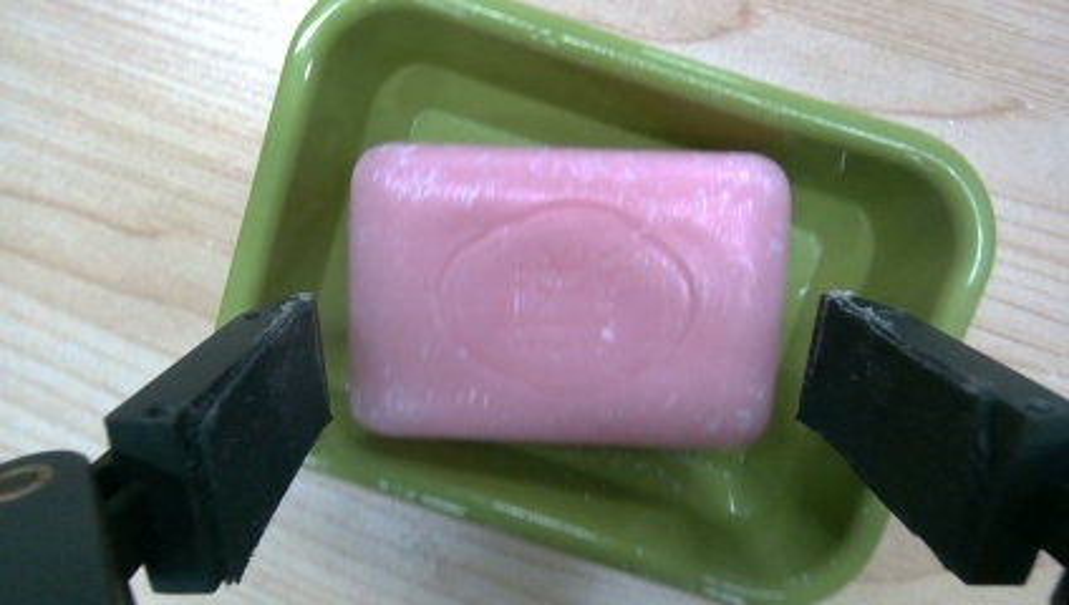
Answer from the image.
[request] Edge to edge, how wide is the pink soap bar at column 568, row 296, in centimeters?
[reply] 4.8 cm
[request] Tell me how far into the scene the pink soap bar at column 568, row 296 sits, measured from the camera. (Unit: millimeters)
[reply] 88 mm
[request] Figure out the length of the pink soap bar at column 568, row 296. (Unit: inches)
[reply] 2.8 in
